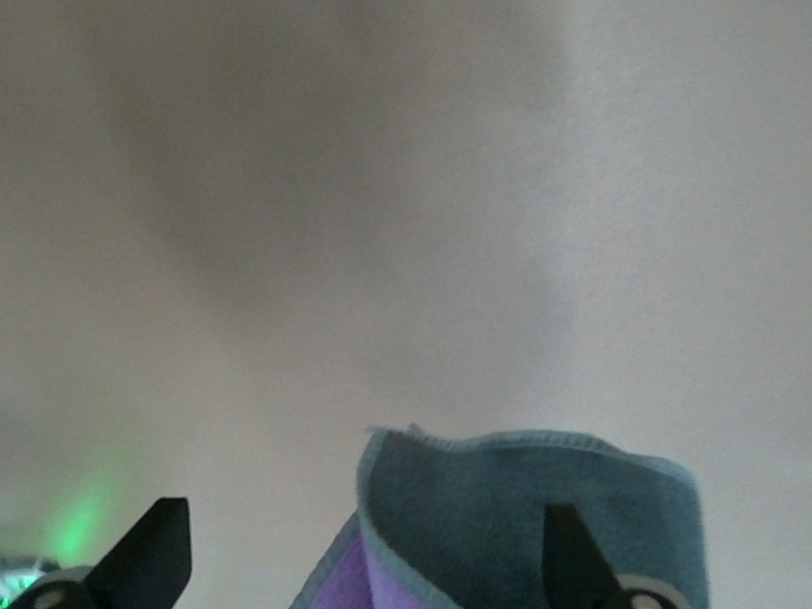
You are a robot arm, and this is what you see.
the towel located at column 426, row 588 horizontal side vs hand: right
